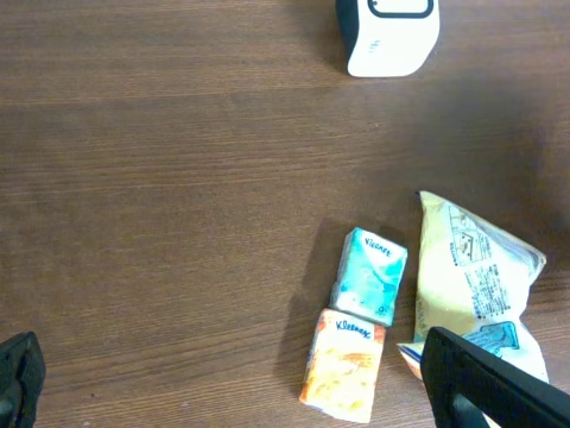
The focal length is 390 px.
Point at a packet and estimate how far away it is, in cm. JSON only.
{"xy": [348, 339], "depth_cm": 31.3}
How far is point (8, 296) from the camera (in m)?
0.323
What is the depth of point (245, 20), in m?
0.456
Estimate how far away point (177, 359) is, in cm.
32.0
